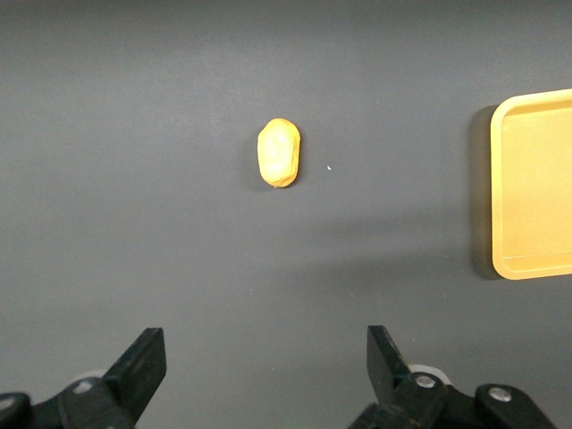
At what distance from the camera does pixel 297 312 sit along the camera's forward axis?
1.835ft

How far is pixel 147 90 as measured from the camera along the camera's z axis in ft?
1.63

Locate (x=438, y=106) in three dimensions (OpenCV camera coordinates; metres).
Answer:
(0.214, -0.160, 0.493)

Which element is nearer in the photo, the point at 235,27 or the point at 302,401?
the point at 235,27

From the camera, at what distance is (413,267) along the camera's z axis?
54.1 cm

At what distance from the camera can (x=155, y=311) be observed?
0.56 metres

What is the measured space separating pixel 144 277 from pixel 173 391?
20.9cm

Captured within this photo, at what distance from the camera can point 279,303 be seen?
1.826ft

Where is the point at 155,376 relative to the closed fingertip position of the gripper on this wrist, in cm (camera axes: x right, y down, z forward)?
(-4.4, 0.3, -2.2)

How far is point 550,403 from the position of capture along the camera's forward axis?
58.3 centimetres

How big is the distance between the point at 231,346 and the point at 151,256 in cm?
19.6

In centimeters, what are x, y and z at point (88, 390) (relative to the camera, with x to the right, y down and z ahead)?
(-6.0, 5.2, 10.3)

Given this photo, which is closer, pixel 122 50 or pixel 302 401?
pixel 122 50

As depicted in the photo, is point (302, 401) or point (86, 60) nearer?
point (86, 60)

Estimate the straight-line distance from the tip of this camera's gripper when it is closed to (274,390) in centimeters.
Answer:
48.3

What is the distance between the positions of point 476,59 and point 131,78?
489 millimetres

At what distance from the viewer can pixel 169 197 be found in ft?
1.73

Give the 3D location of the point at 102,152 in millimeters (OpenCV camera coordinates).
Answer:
(-279, -99, 514)

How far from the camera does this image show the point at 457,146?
1.651 feet

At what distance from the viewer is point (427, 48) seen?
0.48m

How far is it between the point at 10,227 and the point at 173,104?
0.33m

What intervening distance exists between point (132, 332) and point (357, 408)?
0.40 metres

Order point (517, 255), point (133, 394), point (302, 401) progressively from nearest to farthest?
1. point (133, 394)
2. point (517, 255)
3. point (302, 401)

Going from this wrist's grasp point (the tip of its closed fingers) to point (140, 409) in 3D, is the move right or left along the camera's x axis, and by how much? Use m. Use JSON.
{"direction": "left", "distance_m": 0.044}

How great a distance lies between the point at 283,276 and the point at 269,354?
13.9 cm

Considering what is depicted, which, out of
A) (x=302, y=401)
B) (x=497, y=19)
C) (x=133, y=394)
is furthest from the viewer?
(x=302, y=401)

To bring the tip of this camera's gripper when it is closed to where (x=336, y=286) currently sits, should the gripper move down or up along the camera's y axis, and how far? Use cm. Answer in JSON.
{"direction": "down", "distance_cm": 4.6}
